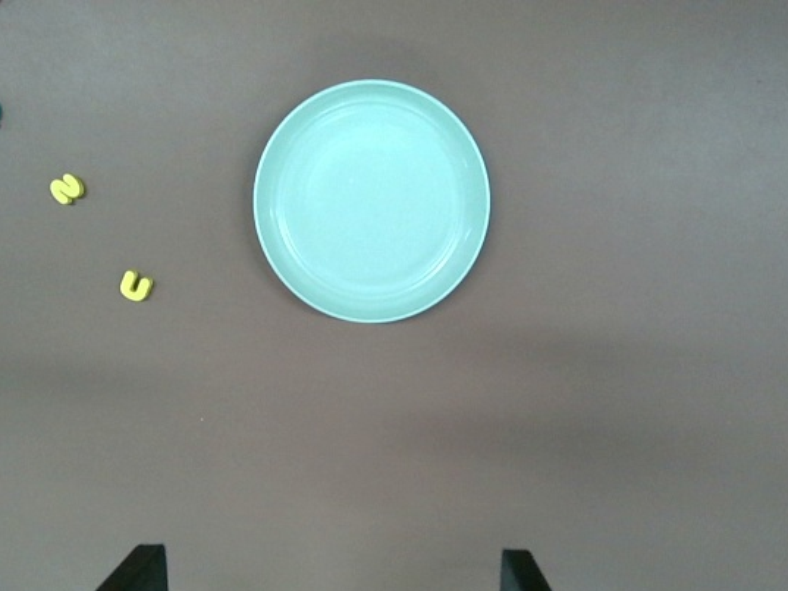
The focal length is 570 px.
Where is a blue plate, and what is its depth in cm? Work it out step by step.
Position in the image: (370, 201)
Opposite edges: (371, 81), (371, 321)
Apparent span = 321 - 81 = 240 px
Real span ~ 19.8 cm
Distance = focal length * real span / apparent span = 570 * 19.8 / 240 = 47.0 cm
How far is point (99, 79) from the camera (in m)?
0.465
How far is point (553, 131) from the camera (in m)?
0.485
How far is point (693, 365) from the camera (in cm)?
54.6
